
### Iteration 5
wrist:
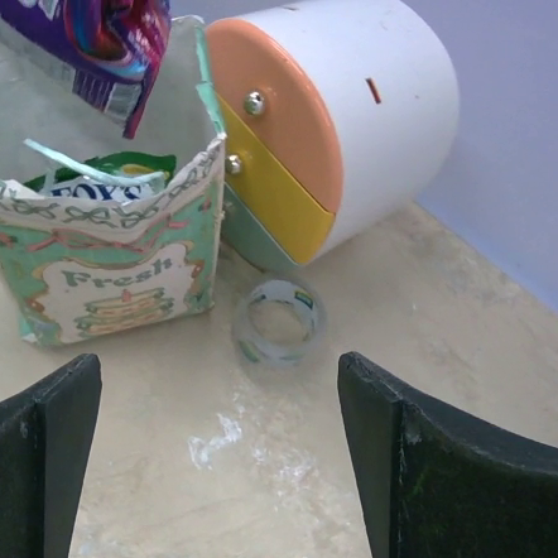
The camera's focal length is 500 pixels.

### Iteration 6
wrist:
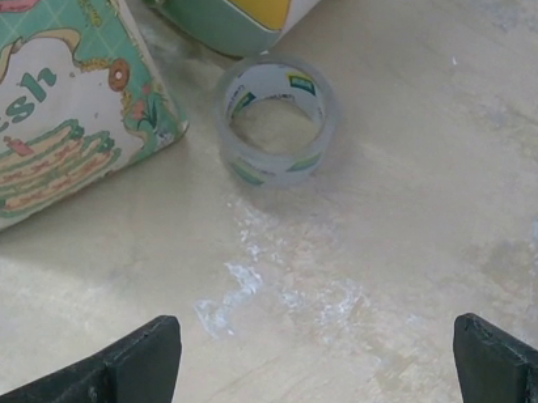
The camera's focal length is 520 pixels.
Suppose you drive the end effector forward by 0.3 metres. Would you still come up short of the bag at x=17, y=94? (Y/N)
N.
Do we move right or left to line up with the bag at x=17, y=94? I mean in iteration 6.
Left!
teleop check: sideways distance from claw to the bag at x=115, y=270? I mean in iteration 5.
Close to 0.079 metres to the left.
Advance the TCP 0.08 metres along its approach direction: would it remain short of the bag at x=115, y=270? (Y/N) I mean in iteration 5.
Y.
